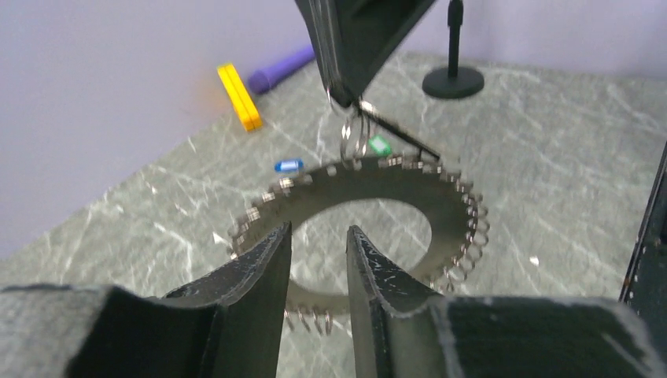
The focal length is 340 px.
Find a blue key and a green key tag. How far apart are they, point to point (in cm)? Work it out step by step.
Blue key: at (292, 164), depth ≈ 54.5 cm
Green key tag: at (378, 143), depth ≈ 54.5 cm
Gap in the image plane ≈ 14.1 cm
Depth gap = 54.5 − 54.5 = 0.0 cm
Total distance = √(gap in the image plane² + depth gap²) = √(14.1² + 0.0²) = 14.1 cm
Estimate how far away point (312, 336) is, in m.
0.341
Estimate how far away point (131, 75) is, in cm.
58.0
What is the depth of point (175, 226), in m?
0.501
